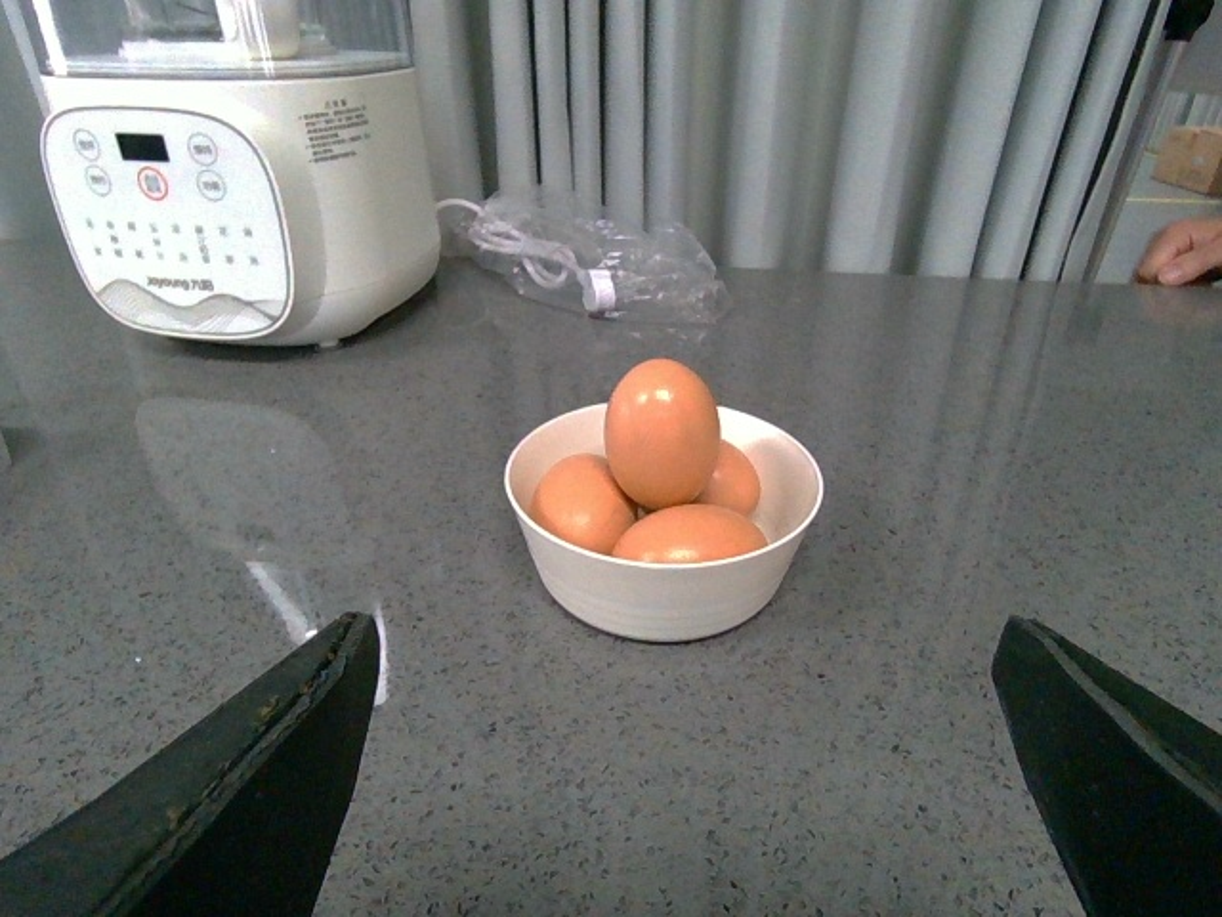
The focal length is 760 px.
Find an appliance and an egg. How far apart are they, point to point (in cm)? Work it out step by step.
Appliance: at (235, 163), depth ≈ 40.9 cm
Egg: at (663, 425), depth ≈ 26.3 cm
Gap in the image plane ≈ 26.8 cm
Depth gap = 40.9 - 26.3 = 14.6 cm
Straight-line distance = √(gap in the image plane² + depth gap²) = √(26.8² + 14.6²) = 30.5 cm
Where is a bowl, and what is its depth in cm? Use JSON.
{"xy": [659, 602], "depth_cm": 24.8}
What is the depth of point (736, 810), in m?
0.213
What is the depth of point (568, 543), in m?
0.246
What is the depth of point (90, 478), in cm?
36.6
